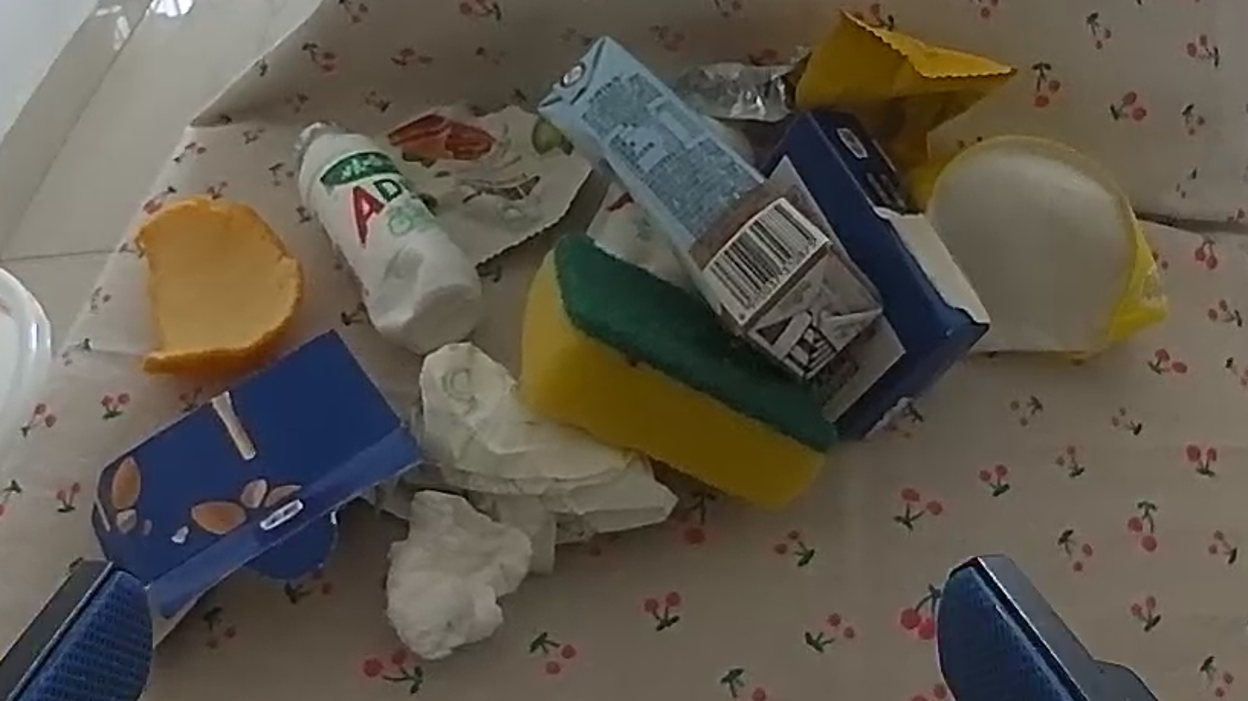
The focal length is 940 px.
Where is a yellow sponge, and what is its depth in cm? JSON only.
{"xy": [624, 358], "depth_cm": 23.5}
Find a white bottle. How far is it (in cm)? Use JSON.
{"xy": [420, 281], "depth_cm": 30.7}
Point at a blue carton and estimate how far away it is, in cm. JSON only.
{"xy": [251, 475], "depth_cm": 26.8}
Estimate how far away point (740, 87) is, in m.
0.338
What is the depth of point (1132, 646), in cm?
23.2
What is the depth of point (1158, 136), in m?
0.331
